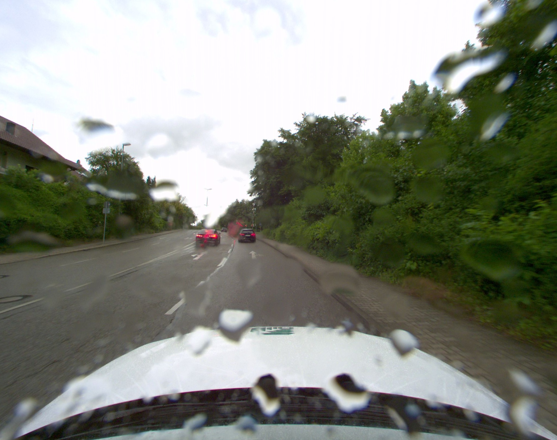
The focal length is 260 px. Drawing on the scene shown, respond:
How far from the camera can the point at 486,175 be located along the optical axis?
587cm

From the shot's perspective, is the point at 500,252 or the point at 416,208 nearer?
the point at 500,252

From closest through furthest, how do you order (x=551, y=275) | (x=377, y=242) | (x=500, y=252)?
(x=551, y=275) → (x=500, y=252) → (x=377, y=242)

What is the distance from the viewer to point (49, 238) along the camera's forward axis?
16.9 meters

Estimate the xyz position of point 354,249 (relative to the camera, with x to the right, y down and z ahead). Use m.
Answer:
(2.69, 1.05, 9.54)

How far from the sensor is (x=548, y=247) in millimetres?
3302

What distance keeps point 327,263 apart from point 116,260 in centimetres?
1023

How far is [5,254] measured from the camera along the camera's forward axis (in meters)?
13.3

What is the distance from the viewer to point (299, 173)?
32.2m

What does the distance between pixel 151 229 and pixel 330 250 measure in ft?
136

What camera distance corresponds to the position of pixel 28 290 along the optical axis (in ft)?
21.0

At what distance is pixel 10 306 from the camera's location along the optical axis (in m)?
5.02

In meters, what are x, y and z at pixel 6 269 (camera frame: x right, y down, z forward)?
(-10.73, 1.92, 9.95)

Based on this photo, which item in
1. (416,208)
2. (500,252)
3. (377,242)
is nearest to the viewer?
(500,252)

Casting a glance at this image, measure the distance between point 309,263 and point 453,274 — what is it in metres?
5.51

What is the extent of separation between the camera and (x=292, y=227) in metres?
25.3

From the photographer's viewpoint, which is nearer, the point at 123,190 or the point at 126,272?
the point at 126,272

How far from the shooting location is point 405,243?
263 inches

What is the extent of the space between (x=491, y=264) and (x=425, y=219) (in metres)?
2.40

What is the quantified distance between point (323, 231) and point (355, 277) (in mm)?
5320

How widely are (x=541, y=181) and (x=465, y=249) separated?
141 centimetres

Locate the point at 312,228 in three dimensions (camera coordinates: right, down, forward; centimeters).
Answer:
(193, 50, 1531)

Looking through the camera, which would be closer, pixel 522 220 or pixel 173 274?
pixel 522 220
